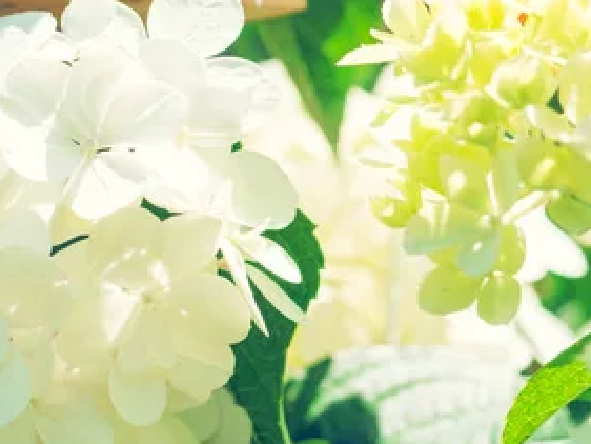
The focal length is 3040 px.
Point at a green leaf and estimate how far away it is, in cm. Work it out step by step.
Location: (411, 407)
Endpoints: (291, 411), (510, 402)
Size in the image = √((510 - 291)² + (411 - 402)²) = 219 px
True size ≈ 4.0 cm
Depth = focal length · true size / size in the image = 3040 · 4.0 / 219 = 55.5 cm
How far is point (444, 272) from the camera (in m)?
0.454
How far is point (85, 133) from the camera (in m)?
0.485
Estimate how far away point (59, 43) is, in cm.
49.3
